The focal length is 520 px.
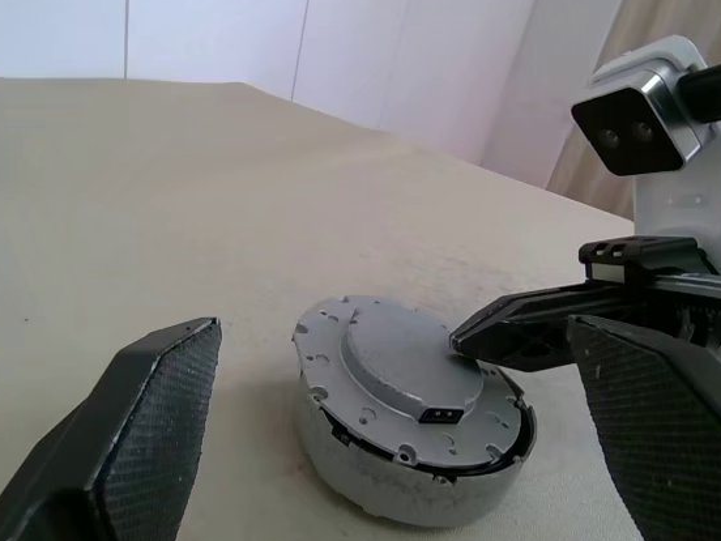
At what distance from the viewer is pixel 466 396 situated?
175 mm

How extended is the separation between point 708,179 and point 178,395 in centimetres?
20.7

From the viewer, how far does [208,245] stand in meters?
0.313

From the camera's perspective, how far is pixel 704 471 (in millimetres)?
66

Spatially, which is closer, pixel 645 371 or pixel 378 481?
pixel 645 371

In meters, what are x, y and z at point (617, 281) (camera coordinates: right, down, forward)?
(0.098, 0.004, 0.202)

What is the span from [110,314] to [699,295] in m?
0.234

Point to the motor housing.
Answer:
[376, 473]

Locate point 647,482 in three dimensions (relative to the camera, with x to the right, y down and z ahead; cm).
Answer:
(4.3, 3.2, 7.8)

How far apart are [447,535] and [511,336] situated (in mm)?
73

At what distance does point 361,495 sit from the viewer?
0.510ft

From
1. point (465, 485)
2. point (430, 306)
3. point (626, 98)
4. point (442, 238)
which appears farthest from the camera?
point (442, 238)

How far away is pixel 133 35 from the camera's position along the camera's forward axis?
712mm

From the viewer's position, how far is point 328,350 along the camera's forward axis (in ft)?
0.608

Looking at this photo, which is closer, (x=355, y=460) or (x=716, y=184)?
(x=355, y=460)

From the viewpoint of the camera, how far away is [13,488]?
5.4cm

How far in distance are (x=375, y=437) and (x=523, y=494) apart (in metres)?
0.068

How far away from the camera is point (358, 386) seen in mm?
173
